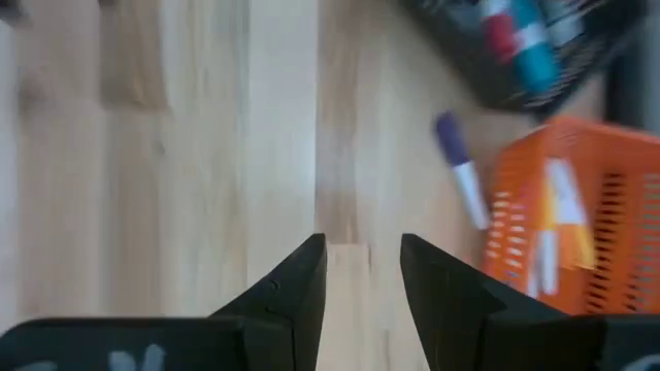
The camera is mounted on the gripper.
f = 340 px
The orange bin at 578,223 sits 24 centimetres from the camera.
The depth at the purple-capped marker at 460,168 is 23 centimetres.
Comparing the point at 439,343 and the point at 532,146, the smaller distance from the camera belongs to the point at 439,343.
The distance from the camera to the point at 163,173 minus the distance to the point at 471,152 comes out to -4 centimetres.
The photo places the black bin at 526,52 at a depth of 20 centimetres.
